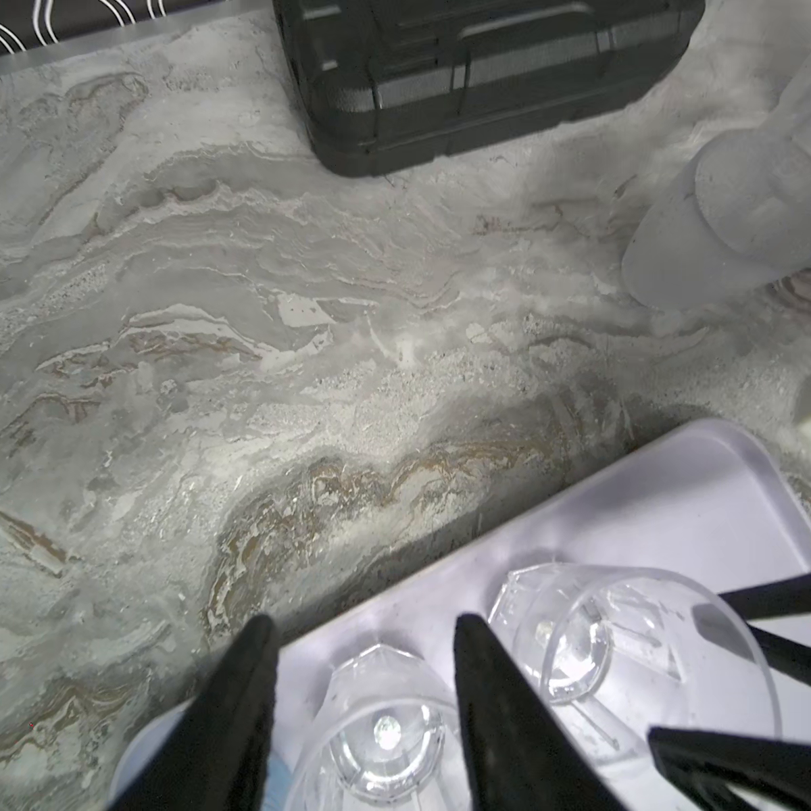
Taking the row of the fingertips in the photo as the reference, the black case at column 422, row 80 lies above it.
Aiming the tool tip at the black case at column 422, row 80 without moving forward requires 2.8 centimetres to the right and 11.3 centimetres up.
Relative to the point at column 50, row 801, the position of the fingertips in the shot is higher.
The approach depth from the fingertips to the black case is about 22.1 centimetres.
